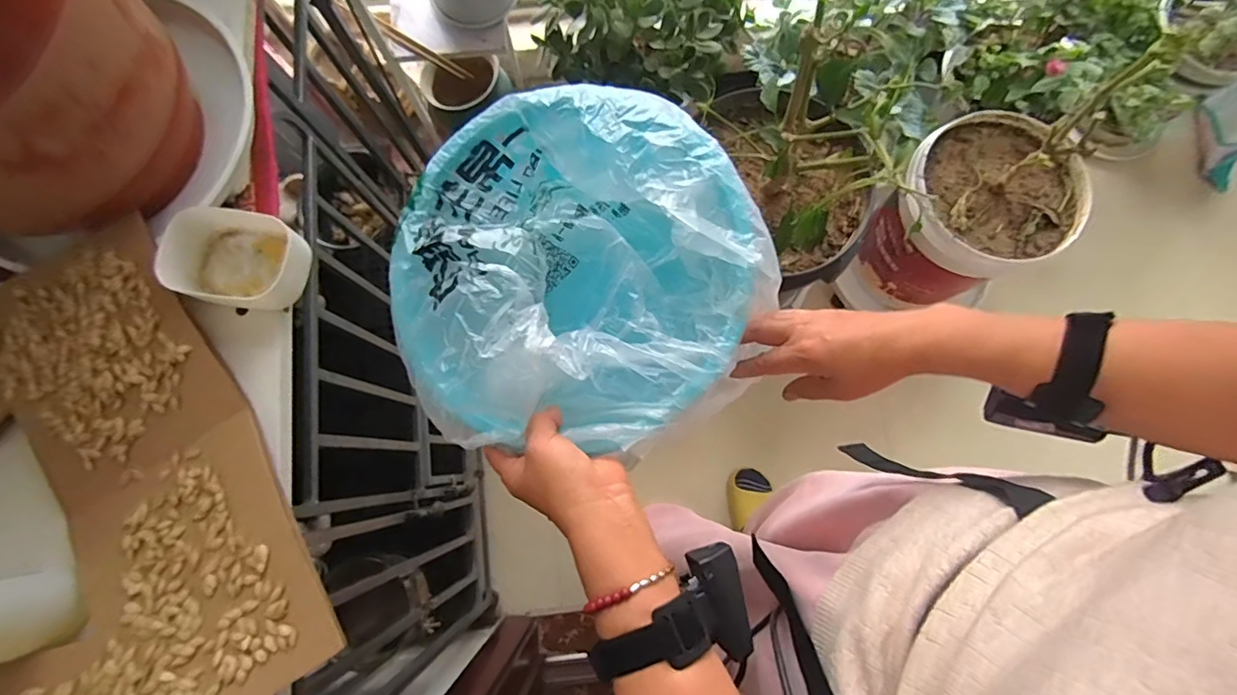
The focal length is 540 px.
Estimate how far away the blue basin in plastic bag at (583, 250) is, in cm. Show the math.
Opposite edges: (390, 272), (780, 272)
Physical size ≈ 31.2 cm
Apparent size = 780 - 390 = 390 px
Depth = focal length × physical size / apparent size = 540 × 31.2 / 390 = 43.2 cm
